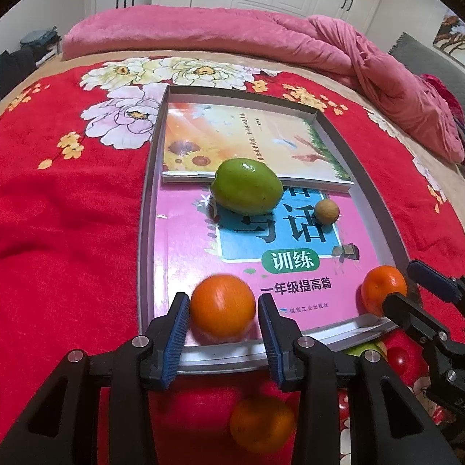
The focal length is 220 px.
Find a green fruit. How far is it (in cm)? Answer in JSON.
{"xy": [246, 185], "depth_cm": 15.2}
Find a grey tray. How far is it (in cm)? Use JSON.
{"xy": [142, 225], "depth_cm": 13.0}
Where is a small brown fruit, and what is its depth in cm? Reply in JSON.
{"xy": [326, 211], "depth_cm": 18.0}
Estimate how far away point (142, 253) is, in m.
0.12
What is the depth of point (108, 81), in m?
0.25
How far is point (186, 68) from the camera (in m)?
0.31
